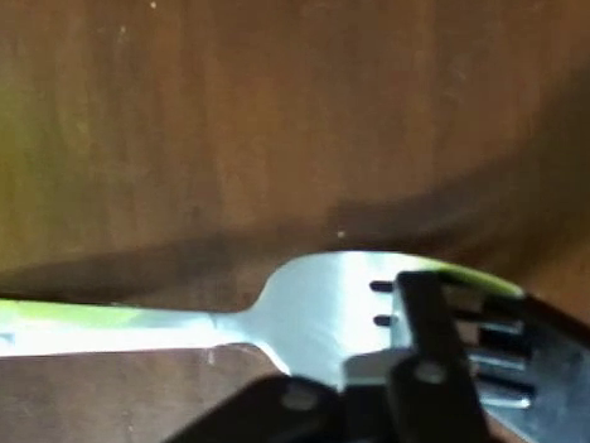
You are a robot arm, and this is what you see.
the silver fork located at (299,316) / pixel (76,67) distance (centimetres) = 7.9
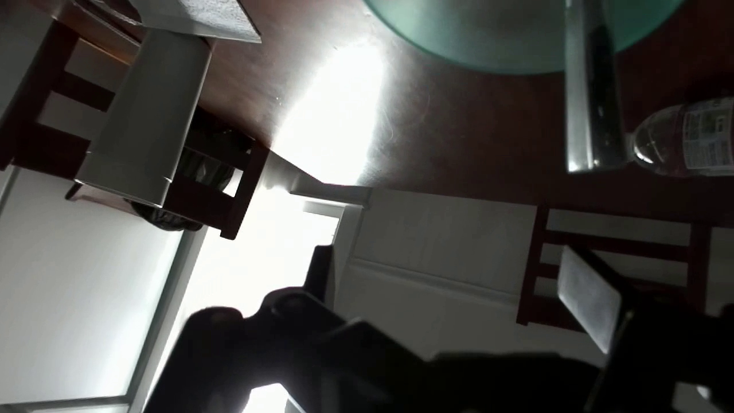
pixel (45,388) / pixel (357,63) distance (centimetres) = 198.2
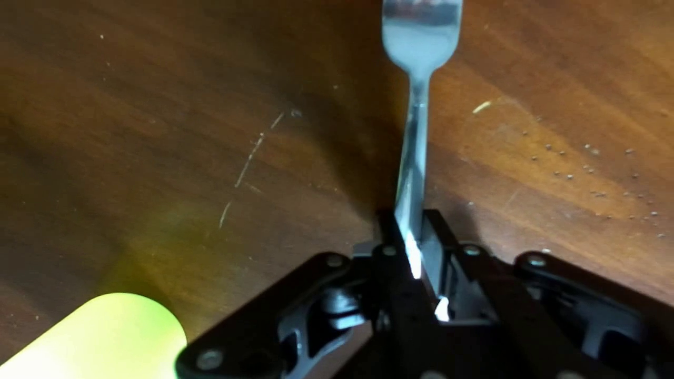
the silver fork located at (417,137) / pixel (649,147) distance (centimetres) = 10.0
